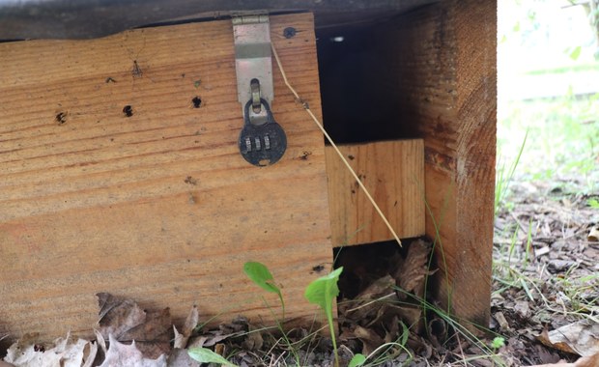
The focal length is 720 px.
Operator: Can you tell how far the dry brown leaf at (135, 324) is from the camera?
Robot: about 64.2 cm
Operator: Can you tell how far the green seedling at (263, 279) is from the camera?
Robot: about 62.0 cm
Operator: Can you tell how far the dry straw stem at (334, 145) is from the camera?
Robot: about 65.3 cm
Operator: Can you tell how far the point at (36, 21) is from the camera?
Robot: about 52.3 cm
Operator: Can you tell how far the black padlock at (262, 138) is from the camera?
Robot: about 60.9 cm
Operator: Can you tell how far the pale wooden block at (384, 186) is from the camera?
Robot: about 70.8 cm
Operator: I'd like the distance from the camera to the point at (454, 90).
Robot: about 62.6 cm
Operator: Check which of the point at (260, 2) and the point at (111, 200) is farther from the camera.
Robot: the point at (111, 200)
